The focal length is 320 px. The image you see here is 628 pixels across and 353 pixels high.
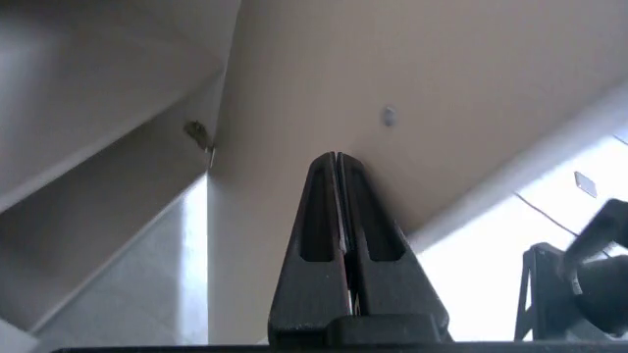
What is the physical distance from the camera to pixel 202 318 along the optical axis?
26.05 inches

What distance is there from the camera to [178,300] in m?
0.662

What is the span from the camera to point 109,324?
0.594 metres

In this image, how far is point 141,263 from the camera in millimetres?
678

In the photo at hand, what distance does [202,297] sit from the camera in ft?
2.241

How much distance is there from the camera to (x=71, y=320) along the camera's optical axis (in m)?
0.578

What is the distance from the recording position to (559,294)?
39.5cm

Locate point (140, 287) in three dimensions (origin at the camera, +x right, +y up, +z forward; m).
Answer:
(-0.353, -0.221, 0.649)

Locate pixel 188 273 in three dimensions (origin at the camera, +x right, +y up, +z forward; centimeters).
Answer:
(-27.4, -20.5, 70.2)

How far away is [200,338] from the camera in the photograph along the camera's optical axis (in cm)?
63.9

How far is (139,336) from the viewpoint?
601 millimetres
